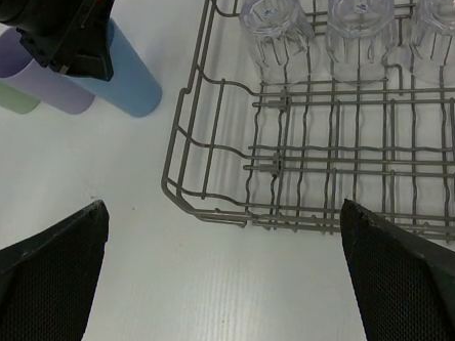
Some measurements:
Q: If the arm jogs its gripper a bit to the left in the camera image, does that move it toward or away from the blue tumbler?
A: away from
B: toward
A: B
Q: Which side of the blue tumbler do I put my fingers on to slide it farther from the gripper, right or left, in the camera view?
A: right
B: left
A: A
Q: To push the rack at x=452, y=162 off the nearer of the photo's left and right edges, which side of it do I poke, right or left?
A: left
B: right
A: A
